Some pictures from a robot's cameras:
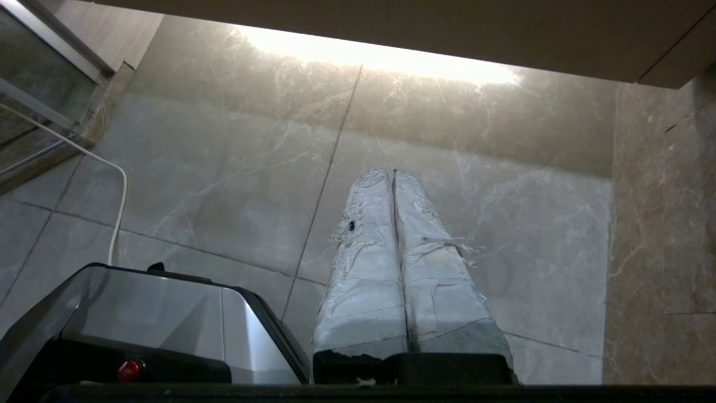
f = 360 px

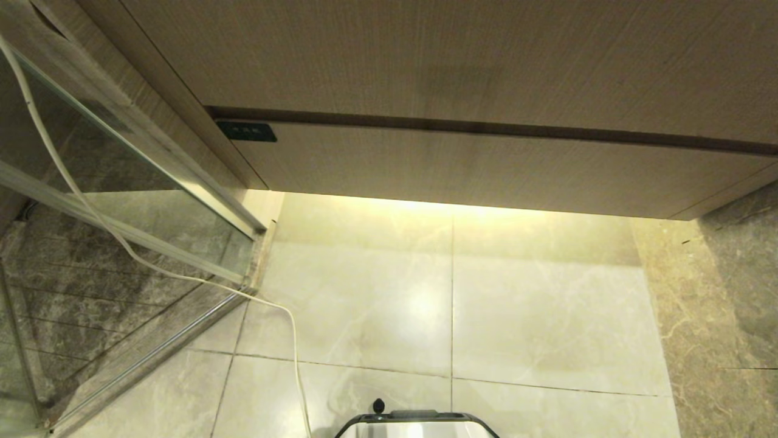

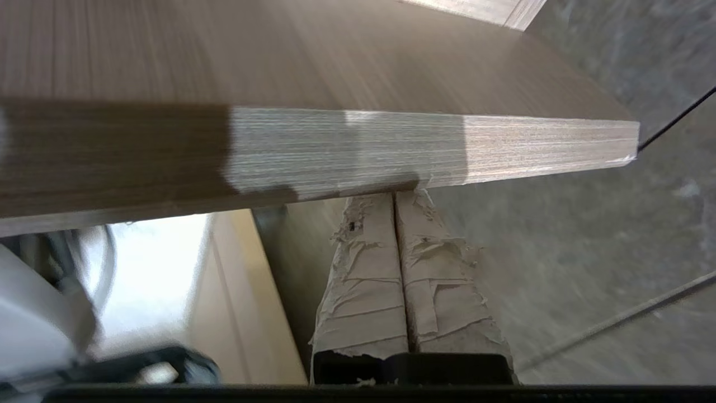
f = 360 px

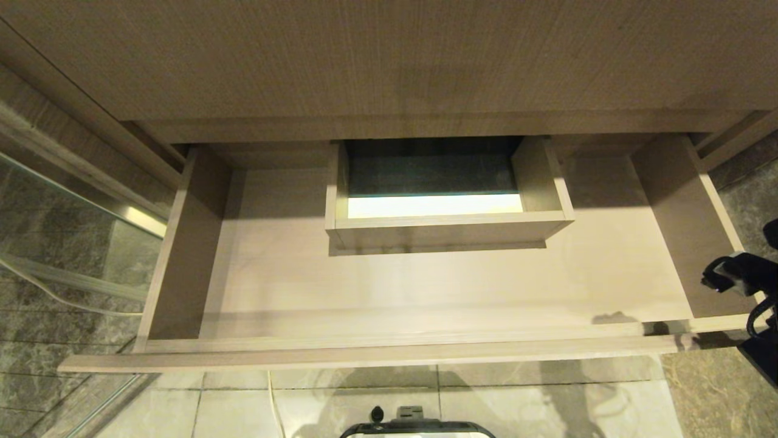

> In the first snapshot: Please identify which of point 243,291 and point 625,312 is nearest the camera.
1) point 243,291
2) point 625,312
1) point 243,291
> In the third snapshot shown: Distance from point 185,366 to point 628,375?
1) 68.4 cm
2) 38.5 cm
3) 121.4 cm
2) 38.5 cm
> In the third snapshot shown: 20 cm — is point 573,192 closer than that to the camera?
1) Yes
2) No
2) No
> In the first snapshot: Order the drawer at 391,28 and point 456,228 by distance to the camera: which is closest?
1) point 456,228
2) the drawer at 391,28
2) the drawer at 391,28
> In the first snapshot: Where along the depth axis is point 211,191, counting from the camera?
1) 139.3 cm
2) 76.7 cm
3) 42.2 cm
2) 76.7 cm
